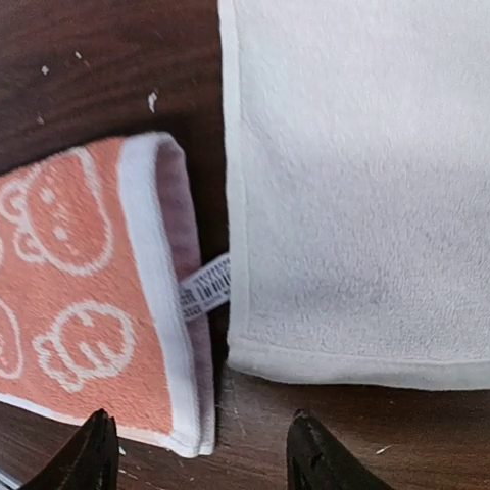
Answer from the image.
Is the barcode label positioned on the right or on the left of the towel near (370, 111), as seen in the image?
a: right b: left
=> b
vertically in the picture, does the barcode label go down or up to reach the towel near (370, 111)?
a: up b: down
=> a
